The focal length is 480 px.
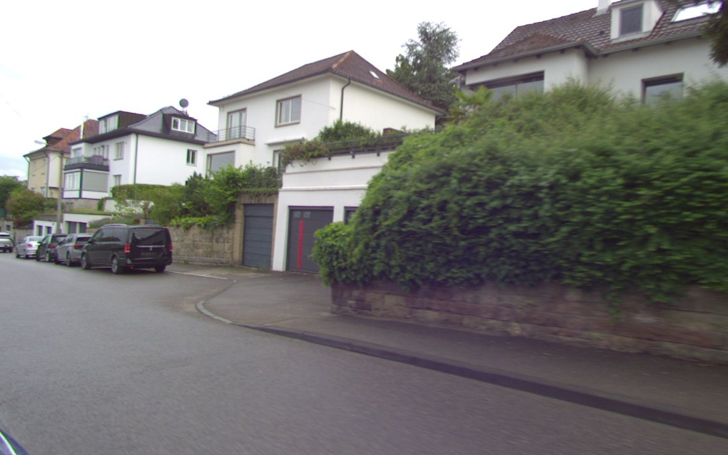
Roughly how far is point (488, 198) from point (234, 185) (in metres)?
17.5

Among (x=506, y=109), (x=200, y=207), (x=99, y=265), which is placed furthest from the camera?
(x=200, y=207)

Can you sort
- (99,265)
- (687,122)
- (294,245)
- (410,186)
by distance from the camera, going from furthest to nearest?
(99,265), (294,245), (410,186), (687,122)

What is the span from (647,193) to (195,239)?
73.4 ft

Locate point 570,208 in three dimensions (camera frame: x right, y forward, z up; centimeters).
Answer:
(234, 527, 21)

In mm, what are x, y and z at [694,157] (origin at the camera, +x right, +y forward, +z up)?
(3308, 4572, 674)

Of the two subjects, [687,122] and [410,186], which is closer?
[687,122]

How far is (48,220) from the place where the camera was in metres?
45.1

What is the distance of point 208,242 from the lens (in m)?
23.3

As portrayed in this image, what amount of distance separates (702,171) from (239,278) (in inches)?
622

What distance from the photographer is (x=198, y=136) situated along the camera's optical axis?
173 feet

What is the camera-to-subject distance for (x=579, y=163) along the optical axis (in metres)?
5.18

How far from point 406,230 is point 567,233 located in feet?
7.95

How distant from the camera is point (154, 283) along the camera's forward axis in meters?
16.1

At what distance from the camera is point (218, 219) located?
927 inches

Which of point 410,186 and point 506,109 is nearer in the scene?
point 410,186

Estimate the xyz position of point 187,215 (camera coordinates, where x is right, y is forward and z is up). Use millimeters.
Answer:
(-9740, 27143, 672)

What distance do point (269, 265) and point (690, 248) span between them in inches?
673

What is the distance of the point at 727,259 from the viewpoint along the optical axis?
4.46 m

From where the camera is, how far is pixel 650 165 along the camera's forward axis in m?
4.72

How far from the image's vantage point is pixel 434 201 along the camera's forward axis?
21.4 ft

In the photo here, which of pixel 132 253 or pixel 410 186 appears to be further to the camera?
pixel 132 253

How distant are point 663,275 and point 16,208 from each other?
6255 centimetres
